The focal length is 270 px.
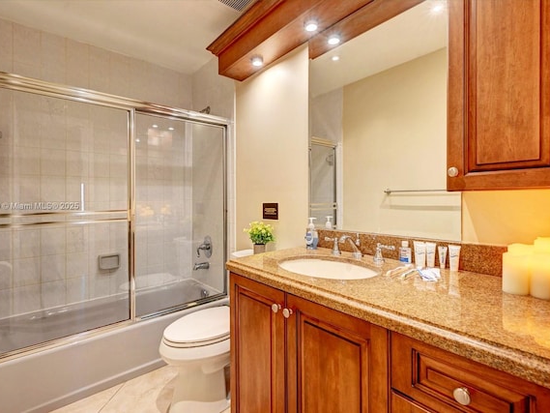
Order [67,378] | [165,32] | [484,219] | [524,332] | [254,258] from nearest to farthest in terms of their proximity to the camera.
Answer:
[524,332], [484,219], [254,258], [67,378], [165,32]

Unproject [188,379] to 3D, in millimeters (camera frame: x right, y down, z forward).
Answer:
(-505, 1009, 1560)

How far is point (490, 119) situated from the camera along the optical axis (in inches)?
33.5

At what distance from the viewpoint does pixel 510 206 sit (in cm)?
104

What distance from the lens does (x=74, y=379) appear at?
164 cm

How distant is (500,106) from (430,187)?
1.52 ft

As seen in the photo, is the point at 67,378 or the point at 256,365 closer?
the point at 256,365

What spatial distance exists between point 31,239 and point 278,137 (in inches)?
84.3

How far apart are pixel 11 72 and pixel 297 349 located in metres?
2.80

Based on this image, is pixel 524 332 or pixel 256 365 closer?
pixel 524 332

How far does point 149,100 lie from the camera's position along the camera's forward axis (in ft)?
8.73

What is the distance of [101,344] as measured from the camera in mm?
1742

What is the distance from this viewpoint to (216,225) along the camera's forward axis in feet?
8.47

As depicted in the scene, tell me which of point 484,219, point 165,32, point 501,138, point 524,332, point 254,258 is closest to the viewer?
point 524,332

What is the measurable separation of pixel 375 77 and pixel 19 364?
2502mm

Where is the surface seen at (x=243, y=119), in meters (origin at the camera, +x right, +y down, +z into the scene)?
(-0.26, -0.70, 2.18)

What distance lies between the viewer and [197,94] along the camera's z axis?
2.84 meters

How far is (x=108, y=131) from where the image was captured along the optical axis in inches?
93.1

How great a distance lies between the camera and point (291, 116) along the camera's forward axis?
178cm

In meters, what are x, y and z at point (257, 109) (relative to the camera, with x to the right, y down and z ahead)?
(-0.14, -0.73, 2.03)

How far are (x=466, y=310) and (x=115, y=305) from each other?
8.14 ft

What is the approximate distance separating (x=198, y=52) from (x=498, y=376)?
2.83 m

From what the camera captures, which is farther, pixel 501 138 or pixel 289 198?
pixel 289 198
